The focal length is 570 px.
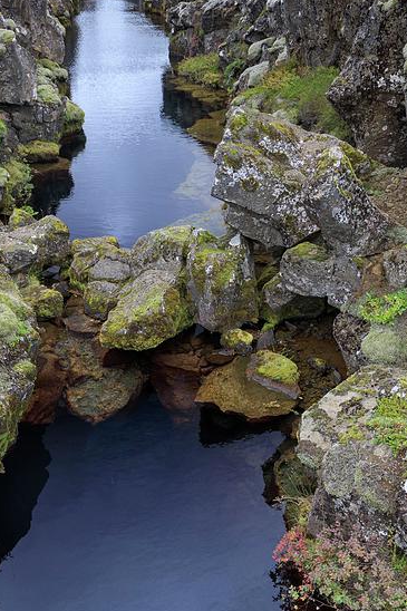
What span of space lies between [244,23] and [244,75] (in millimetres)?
11537

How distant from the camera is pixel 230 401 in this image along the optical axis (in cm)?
2185

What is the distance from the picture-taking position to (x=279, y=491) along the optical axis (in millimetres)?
19033

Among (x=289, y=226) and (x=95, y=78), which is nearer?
(x=289, y=226)

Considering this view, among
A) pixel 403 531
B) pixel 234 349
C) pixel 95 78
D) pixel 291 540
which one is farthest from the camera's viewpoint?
pixel 95 78

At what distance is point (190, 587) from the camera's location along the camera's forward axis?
16.0m

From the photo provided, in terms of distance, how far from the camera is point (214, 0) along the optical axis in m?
66.3

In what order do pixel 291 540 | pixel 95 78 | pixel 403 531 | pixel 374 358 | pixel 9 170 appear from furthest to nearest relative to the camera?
pixel 95 78 → pixel 9 170 → pixel 374 358 → pixel 291 540 → pixel 403 531

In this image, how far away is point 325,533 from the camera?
47.8ft

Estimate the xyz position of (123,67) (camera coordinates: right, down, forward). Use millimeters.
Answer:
(-9575, -27544, 69309)

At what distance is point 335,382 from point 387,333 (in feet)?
10.9

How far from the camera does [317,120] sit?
1392 inches

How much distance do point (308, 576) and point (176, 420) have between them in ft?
29.1

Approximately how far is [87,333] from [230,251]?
736 centimetres

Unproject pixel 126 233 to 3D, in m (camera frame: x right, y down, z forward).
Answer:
(-4.68, -4.25, 34.55)

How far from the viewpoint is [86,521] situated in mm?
18012

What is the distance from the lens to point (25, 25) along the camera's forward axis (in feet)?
178

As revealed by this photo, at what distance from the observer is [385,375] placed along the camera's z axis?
59.4 ft

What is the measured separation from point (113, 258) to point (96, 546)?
15600 mm

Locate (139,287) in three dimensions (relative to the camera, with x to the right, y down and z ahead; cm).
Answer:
(-290, -78, 2572)

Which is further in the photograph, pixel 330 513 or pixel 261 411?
pixel 261 411

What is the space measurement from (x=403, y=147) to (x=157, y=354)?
48.0ft
